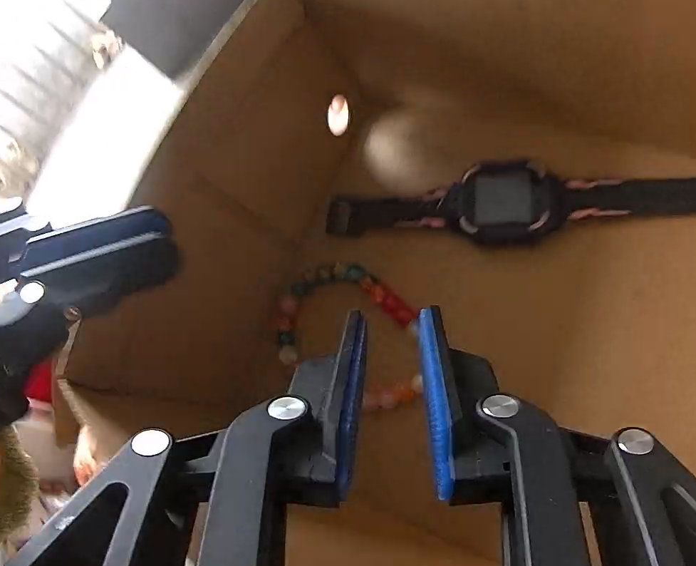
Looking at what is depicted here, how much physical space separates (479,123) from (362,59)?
0.07 meters

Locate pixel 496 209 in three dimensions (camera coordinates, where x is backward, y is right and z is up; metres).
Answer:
(-0.187, 0.066, 0.032)

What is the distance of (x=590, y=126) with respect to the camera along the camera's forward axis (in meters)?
0.18

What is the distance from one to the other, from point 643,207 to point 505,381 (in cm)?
9.8

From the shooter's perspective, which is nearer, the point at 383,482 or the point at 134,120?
the point at 383,482

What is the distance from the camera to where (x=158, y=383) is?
19.6 cm

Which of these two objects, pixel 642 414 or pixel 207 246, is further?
pixel 207 246

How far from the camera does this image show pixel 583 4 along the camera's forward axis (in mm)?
113

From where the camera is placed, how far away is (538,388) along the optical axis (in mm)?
170

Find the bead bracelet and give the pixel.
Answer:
(310, 297)

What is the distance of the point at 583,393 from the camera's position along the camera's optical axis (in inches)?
6.30

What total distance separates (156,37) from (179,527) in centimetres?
152.6

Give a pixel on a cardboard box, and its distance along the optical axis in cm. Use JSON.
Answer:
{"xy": [630, 332], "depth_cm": 15.6}

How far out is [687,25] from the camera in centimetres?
9.4

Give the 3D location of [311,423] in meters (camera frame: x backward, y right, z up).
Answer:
(-0.083, -0.007, -0.027)

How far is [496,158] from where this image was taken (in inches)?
8.08

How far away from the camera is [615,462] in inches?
2.44

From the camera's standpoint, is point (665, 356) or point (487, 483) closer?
point (487, 483)

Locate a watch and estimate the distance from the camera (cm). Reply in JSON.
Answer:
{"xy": [503, 201], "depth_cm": 18.7}

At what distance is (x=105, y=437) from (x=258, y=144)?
145 millimetres
